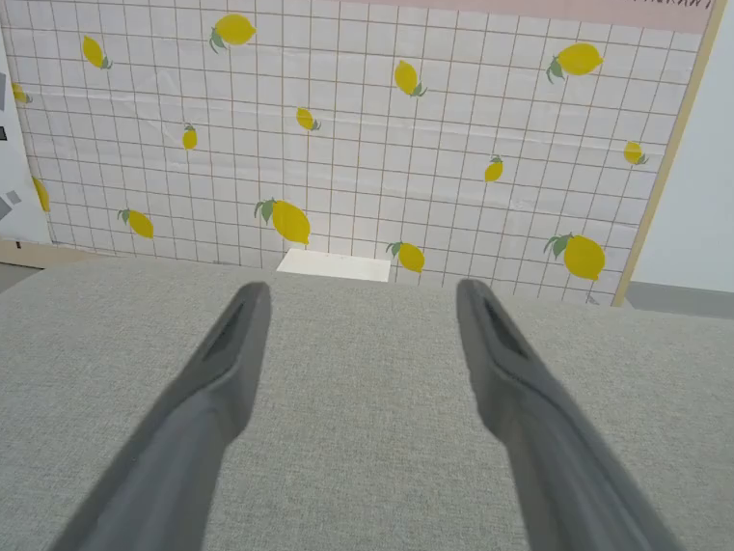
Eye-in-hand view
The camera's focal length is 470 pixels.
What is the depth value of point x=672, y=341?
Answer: Roughly 15.6 inches.
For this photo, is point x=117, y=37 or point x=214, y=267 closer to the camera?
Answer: Point x=214, y=267.
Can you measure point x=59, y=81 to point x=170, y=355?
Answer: Roughly 30.1 inches.
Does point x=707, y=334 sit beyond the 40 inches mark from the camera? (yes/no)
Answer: No.
